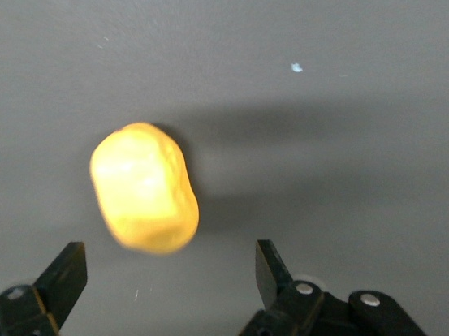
Distance from the fingertips to the small oval yellow-tan potato seen at (145, 187): 47 mm.
